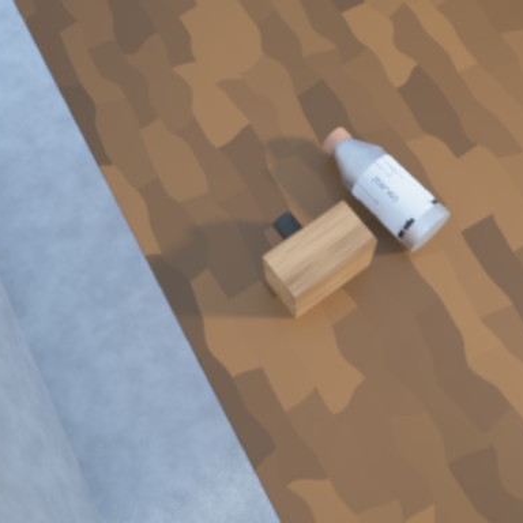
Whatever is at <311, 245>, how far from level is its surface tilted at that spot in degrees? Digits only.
0

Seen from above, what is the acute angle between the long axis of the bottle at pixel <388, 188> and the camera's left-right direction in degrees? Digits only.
50

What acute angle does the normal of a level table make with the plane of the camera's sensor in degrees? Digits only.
70

